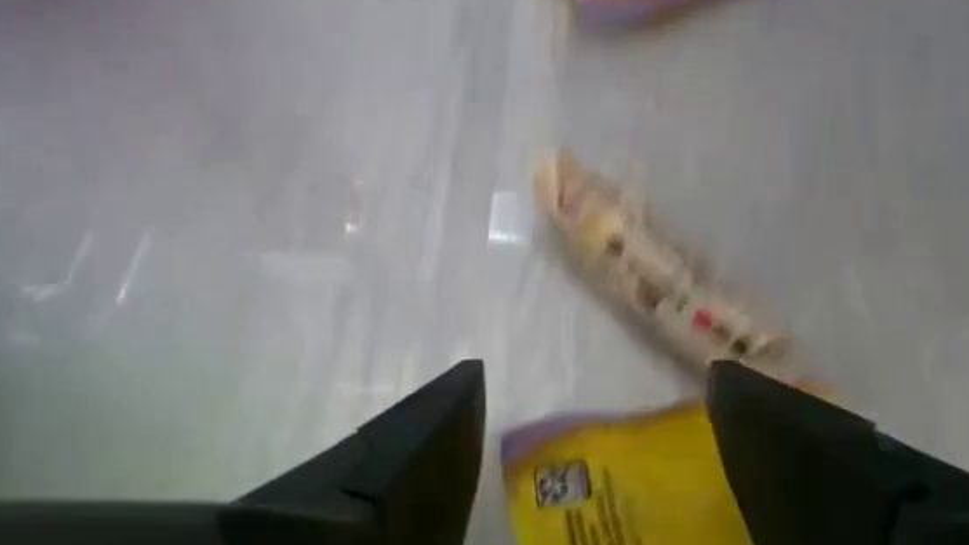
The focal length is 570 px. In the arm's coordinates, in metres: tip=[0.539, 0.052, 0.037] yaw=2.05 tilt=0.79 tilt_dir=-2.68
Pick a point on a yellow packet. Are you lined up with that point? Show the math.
Yellow packet: at (616, 518)
Going straight down, the gripper lands at: (590, 424)
Error right in the picture ≈ 0.005 m
Error up in the picture ≈ -0.021 m
Picture right, in the arm's axes = (cos(yaw), sin(yaw)) = (cos(2.05), sin(2.05)) = (-0.461, 0.887)
Picture up, in the arm's axes = (-sin(yaw), cos(yaw)) = (-0.887, -0.461)
Move = error right * picture right + error up * picture up = 0.005 * (-0.461, 0.887) + (-0.021) * (-0.887, -0.461) = (0.016, 0.014) m
Target = tip + move = (0.539, 0.052) + (0.016, 0.014) = (0.555, 0.066) m
Distance to move = sqrt(0.016^2 + 0.014^2) = 0.021 m
Lined up (within 0.02 m)? 0.021 >= 0.02, so no
